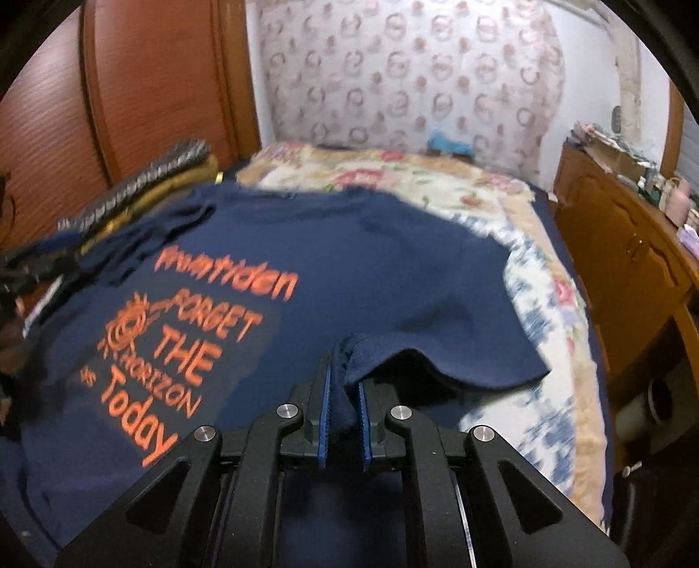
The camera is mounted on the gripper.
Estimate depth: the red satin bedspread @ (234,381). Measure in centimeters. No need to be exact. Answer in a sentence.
This image doesn't seem to have a red satin bedspread in it.
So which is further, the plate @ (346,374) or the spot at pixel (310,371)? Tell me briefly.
This photo doesn't show any plate.
